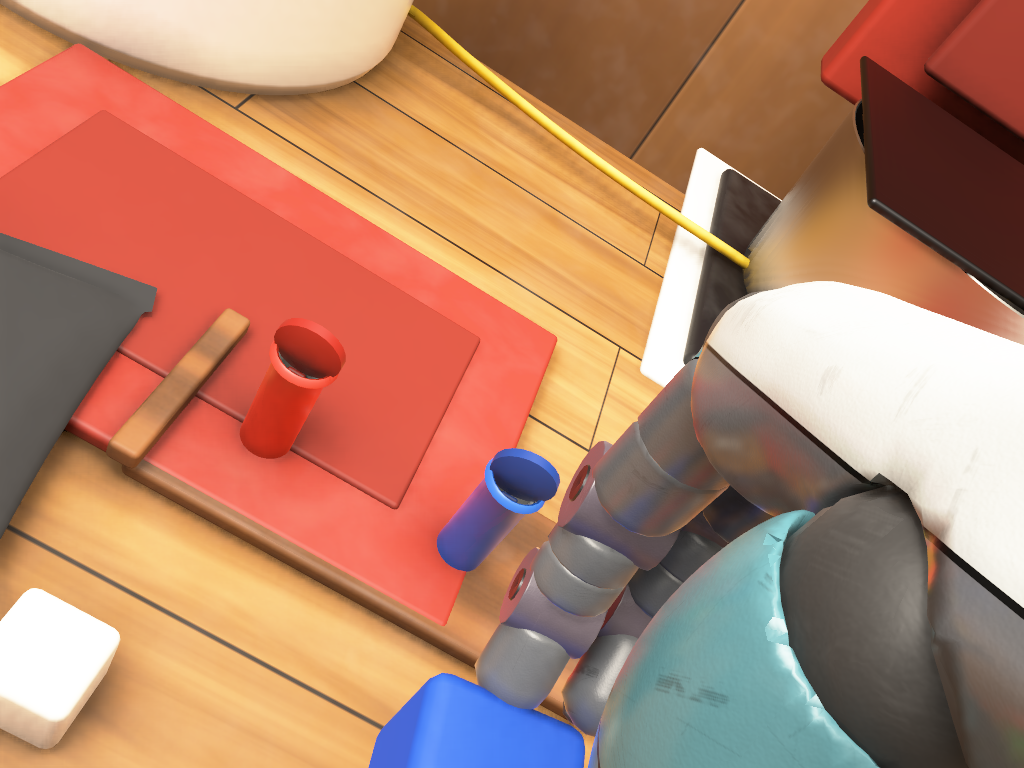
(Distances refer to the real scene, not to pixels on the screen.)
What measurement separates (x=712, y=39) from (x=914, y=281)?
0.634 m

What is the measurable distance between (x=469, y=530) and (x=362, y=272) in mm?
209

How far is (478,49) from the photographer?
128.2cm

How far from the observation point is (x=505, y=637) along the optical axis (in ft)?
0.702

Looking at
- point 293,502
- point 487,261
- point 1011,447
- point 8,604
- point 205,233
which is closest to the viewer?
point 1011,447

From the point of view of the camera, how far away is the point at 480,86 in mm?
863

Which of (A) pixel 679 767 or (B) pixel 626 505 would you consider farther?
(B) pixel 626 505

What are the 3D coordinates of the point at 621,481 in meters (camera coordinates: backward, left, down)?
(-0.186, -0.022, 0.019)

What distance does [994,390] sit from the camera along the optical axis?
3.62 inches

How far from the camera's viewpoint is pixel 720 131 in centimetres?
126.4

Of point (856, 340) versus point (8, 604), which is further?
point (8, 604)

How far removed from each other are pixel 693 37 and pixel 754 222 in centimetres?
40.2

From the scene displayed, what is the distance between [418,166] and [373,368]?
24.3 centimetres

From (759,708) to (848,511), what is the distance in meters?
0.022

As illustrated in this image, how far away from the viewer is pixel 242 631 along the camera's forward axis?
435mm

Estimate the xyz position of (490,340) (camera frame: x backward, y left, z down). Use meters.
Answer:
(-0.627, 0.014, -0.029)

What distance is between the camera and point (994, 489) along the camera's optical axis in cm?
8.4

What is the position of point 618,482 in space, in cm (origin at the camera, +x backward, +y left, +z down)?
(-18.6, -2.1, 2.0)

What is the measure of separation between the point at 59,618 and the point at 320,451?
0.165 metres

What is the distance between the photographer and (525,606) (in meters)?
0.209

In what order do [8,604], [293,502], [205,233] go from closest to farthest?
[8,604], [293,502], [205,233]

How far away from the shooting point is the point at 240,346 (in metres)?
0.519

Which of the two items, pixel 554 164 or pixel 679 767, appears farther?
pixel 554 164
